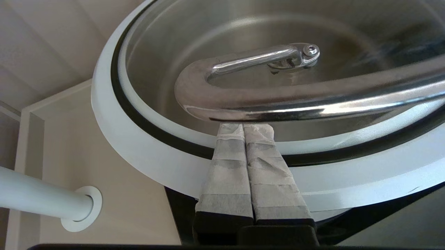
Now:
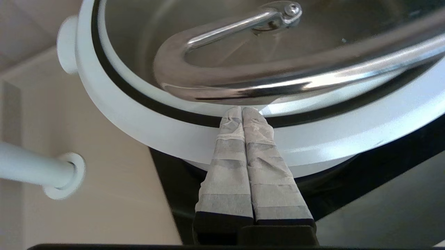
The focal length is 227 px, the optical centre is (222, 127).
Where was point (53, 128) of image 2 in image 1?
[72, 160]
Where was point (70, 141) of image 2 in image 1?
[88, 174]
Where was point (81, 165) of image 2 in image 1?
[98, 199]
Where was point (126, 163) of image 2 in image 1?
[142, 199]
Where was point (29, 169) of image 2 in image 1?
[54, 205]
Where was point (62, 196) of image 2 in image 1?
[80, 229]
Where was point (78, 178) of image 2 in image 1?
[95, 211]
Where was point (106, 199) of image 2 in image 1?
[121, 235]
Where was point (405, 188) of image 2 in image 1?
[406, 237]
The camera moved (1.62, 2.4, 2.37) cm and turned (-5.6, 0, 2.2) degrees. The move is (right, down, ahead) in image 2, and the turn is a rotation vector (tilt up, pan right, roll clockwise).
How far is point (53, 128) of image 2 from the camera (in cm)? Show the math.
In image 1: (72, 160)
Lens distortion: small
Corrected for the turn = (72, 160) rotated by (5.6, 0, -2.2) degrees = (75, 143)
Disparity in x = 75 − 53 = 22 px
Pixels from centre = 75 − 222 = -147 px
Depth = (focal length × move right − pixels from centre × move ahead) / disparity = (227 × 1.62 − (-147) × 2.37) / 22 = (367.74 − (-348.39)) / 22 = 716.13 / 22 = 32.6 cm
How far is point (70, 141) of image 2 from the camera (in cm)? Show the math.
In image 1: (88, 174)
Lens distortion: small
Corrected for the turn = (88, 174) rotated by (5.6, 0, -2.2) degrees = (92, 156)
Disparity in x = 92 − 70 = 22 px
Pixels from centre = 92 − 222 = -130 px
Depth = (focal length × move right − pixels from centre × move ahead) / disparity = (227 × 1.62 − (-130) × 2.37) / 22 = (367.74 − (-308.1)) / 22 = 675.84 / 22 = 30.7 cm
